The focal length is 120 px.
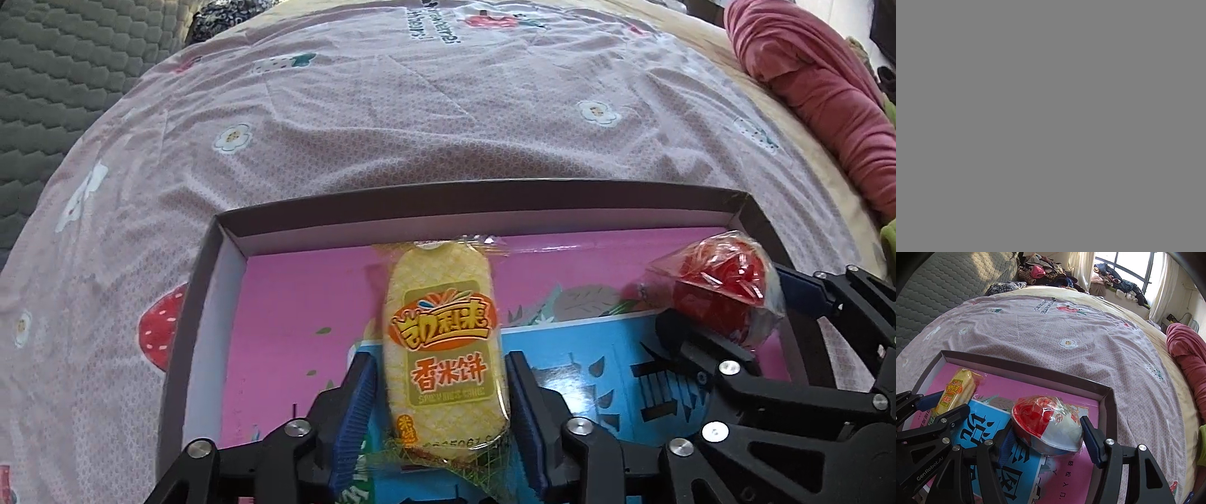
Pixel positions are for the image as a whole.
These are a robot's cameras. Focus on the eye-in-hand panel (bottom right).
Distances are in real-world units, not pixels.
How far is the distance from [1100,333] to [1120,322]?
268mm

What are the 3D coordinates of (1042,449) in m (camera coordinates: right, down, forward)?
(-0.006, 0.048, 0.084)

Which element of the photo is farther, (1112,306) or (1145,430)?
(1112,306)

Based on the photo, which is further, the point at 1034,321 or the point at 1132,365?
the point at 1034,321

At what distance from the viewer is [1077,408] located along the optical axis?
147 mm

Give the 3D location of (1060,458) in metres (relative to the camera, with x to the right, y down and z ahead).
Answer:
(0.011, 0.077, 0.112)

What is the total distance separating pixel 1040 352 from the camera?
0.196 metres

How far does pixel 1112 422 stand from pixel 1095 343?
173 mm

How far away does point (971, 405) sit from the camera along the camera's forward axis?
134mm

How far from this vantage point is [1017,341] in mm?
209

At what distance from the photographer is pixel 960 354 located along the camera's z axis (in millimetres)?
155

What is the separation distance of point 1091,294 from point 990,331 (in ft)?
7.348

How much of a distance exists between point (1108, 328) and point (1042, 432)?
35.9 cm

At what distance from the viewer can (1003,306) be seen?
13.10 inches

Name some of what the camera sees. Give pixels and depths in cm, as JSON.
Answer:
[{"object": "red-and-white wrapped ball", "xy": [1049, 424], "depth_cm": 8.4}]

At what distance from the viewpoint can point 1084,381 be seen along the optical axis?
0.469ft

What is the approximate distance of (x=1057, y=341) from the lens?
21.8 cm

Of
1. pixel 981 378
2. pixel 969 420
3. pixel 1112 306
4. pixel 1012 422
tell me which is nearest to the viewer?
pixel 1012 422
